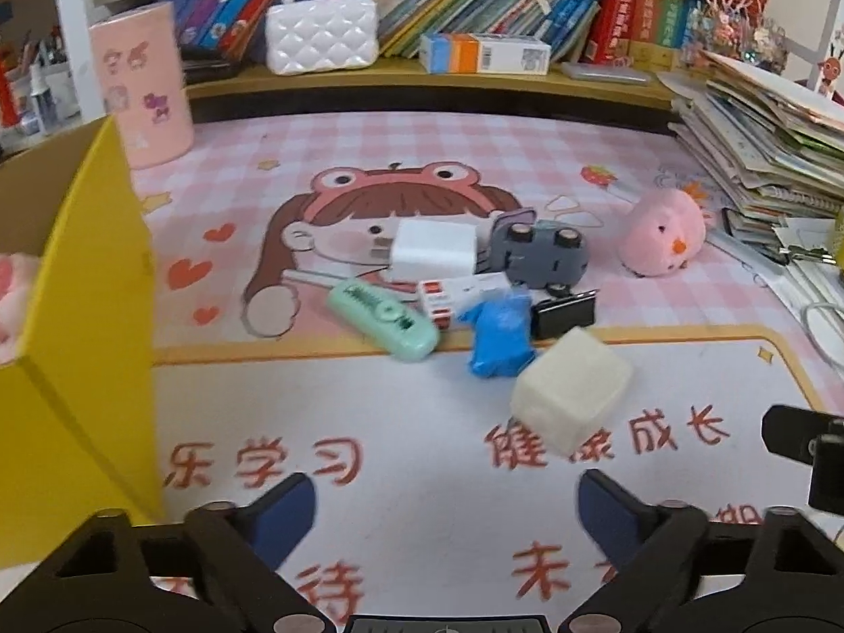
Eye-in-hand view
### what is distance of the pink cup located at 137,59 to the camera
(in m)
About 0.344 m

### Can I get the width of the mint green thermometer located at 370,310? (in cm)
About 2.6 cm

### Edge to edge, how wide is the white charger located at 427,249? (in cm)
About 5.3 cm

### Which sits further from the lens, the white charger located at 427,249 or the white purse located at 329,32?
The white purse

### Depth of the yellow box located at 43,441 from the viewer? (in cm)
About 13.0 cm

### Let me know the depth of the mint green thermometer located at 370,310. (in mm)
About 281 mm

